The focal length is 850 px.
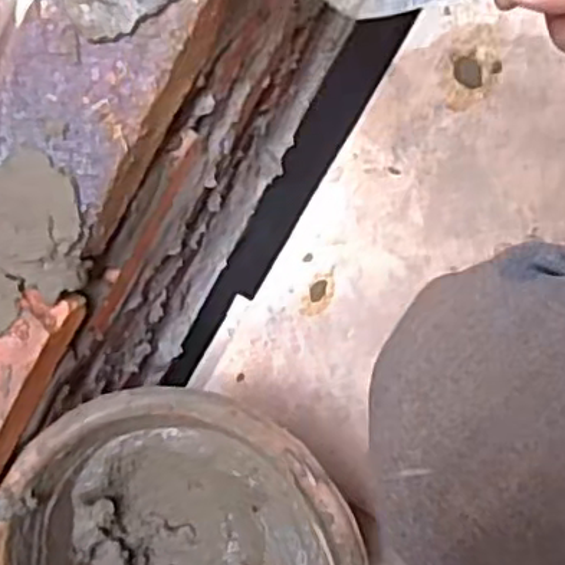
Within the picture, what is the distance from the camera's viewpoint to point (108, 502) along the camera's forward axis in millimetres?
651

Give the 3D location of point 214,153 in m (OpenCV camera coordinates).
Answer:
(-0.051, -0.098, 0.658)

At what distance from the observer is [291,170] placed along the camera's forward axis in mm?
793

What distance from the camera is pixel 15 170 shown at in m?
0.526

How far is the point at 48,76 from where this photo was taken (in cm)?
52.6

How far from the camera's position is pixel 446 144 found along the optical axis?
700 mm

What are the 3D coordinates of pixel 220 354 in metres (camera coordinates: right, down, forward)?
(-0.052, 0.062, 0.719)

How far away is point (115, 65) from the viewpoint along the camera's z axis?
20.42 inches

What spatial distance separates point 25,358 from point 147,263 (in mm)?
150

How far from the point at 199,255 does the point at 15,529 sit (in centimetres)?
29.7

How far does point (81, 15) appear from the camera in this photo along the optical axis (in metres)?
0.515

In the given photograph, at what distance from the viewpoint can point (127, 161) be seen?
0.524 metres

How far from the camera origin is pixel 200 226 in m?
0.736

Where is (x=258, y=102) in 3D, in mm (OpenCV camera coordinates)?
(-19, -145, 700)
